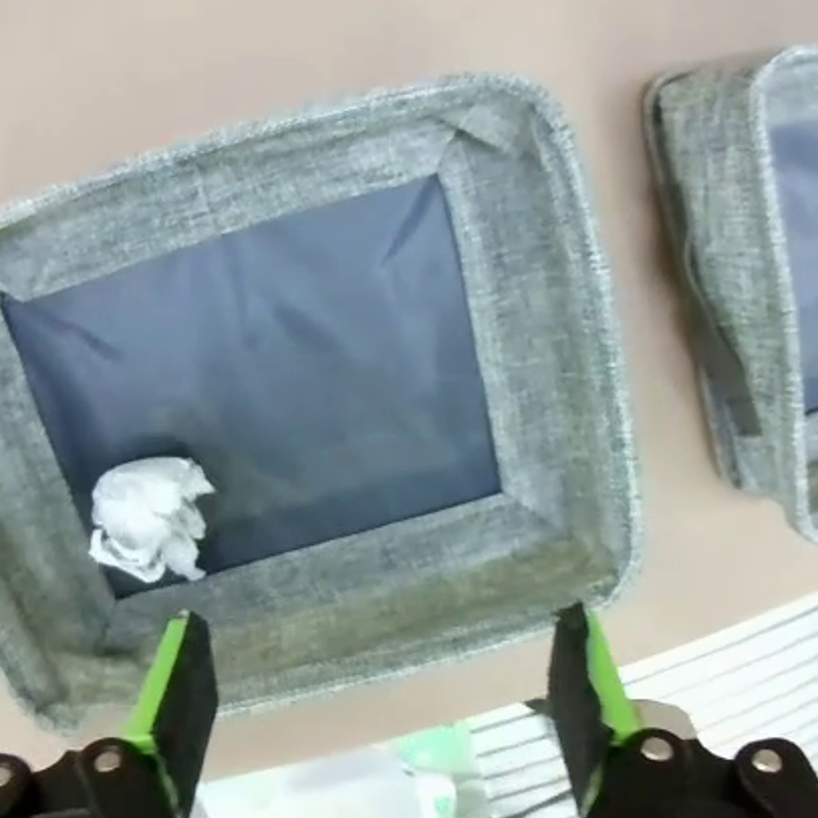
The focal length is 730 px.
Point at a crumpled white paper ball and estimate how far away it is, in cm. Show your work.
Position in the image: (148, 520)
Opposite edges: (148, 583), (153, 458)
Apparent size = √((153 - 148)² + (583 - 458)²) = 125 px
Real size ≈ 5.9 cm
Distance = focal length × real size / apparent size = 730 × 5.9 / 125 = 34.5 cm
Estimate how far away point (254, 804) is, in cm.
57.3
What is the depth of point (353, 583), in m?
0.358
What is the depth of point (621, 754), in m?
0.097
